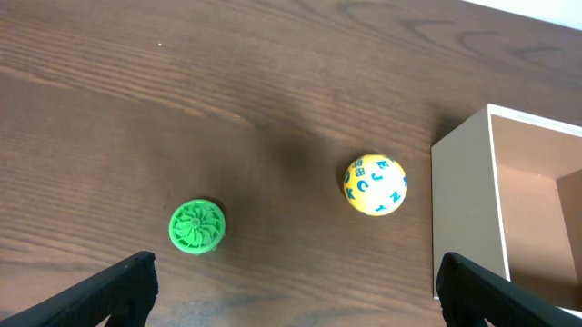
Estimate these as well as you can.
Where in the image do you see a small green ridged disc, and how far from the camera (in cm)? [197, 225], 27.9 cm
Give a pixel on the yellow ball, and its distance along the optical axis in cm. [375, 184], 28.7 cm
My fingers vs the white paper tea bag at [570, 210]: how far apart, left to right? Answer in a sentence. I'd need a view that shows the white paper tea bag, and this one doesn't.
